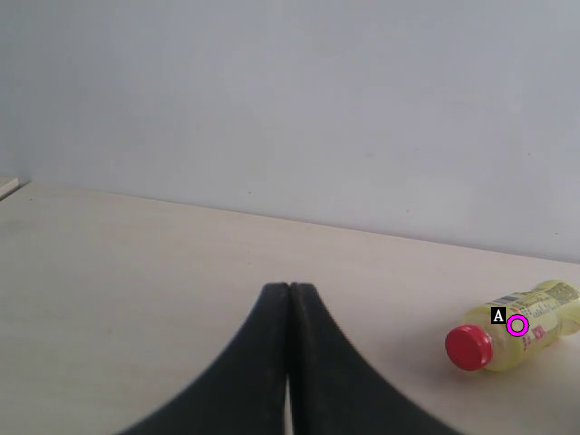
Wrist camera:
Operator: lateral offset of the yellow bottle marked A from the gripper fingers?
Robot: Right by 22.0 centimetres
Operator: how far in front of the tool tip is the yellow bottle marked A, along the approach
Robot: 26.3 centimetres
